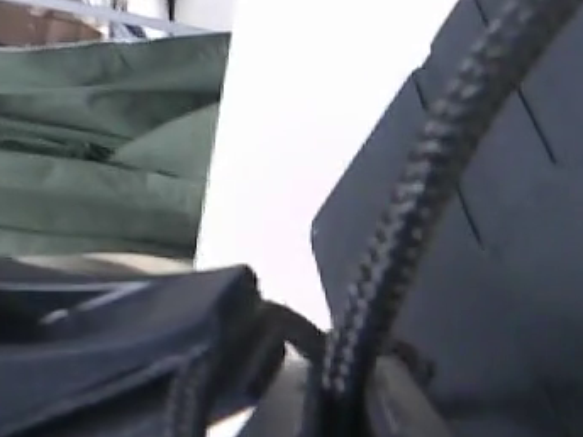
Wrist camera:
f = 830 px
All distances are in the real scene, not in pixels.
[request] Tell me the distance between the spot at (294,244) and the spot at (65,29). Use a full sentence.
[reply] The direct distance between the spot at (294,244) and the spot at (65,29) works out to 3305 millimeters.
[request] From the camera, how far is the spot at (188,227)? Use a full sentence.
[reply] Relative to the camera, the spot at (188,227) sits at a depth of 1007 millimeters.
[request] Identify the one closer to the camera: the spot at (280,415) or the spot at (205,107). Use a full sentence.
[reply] Out of the spot at (280,415) and the spot at (205,107), closest to the camera is the spot at (280,415).
